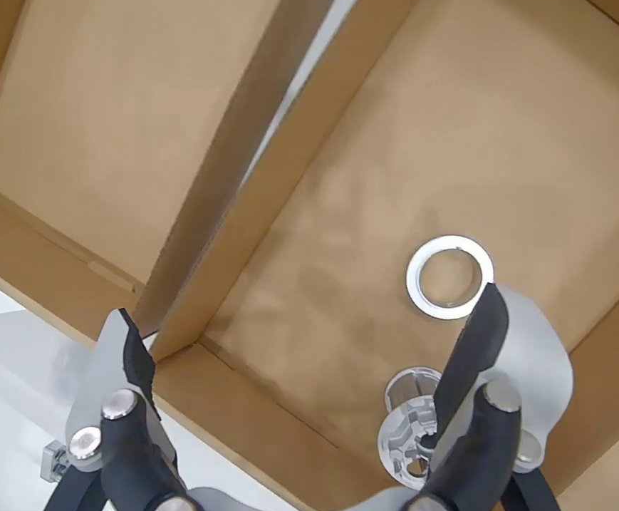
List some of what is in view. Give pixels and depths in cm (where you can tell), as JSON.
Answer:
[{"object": "ribbed metal hub", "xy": [405, 440], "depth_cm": 18.6}, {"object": "flat silver ring", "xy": [450, 275]}, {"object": "brown cardboard box", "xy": [514, 132], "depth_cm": 19.0}]

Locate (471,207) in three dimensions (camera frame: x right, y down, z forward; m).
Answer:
(0.096, -0.027, 0.202)

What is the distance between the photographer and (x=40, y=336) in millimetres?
201

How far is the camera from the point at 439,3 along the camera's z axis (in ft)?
0.62

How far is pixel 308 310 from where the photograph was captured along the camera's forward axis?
22.8 centimetres

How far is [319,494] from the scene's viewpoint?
185mm

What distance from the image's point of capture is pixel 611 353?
0.590 ft

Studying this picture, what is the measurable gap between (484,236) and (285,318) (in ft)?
0.45

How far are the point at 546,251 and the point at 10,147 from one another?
1.230 feet

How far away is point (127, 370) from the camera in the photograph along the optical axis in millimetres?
90

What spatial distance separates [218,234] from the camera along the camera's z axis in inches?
6.58

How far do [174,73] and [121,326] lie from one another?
7.40 inches

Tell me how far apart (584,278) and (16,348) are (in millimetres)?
330

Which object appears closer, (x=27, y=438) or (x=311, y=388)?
(x=311, y=388)

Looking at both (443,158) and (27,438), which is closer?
(443,158)

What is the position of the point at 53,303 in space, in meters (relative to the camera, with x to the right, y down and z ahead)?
(-0.145, 0.028, 0.191)

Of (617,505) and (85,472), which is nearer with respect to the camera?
(85,472)

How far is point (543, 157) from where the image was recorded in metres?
0.19
